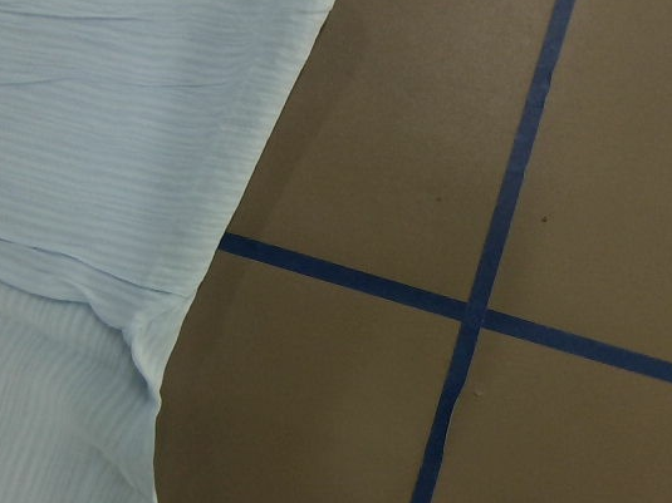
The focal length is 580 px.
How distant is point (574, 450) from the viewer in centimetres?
28.7

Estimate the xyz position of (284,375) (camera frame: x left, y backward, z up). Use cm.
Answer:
(2.6, -28.8, -6.2)

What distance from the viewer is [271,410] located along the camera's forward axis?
0.29 metres

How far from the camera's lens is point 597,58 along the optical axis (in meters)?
0.30

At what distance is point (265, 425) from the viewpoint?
286 mm

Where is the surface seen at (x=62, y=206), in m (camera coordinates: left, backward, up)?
(0.136, -0.287, 0.022)

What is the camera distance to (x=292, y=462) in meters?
0.28

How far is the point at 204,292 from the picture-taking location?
291 mm

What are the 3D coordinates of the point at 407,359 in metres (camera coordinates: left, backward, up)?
(-0.036, -0.289, -0.054)

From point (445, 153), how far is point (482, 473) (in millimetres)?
161

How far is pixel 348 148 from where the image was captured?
0.974 feet

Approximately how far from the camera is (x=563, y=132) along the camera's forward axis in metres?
0.30

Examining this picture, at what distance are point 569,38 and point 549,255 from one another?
0.11m

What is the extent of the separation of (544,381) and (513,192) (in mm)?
96

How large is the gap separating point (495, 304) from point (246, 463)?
146 mm

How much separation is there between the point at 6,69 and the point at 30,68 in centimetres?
1.2

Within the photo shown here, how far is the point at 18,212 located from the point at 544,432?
282 millimetres

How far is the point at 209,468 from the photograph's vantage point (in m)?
0.28
